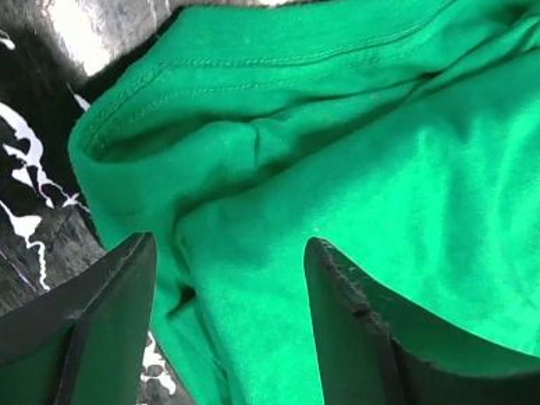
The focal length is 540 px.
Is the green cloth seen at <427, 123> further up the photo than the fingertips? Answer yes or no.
yes
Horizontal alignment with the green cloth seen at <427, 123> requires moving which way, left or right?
right
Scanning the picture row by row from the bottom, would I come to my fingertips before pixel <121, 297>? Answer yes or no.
no
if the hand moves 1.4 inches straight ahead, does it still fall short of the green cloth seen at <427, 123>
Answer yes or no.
yes
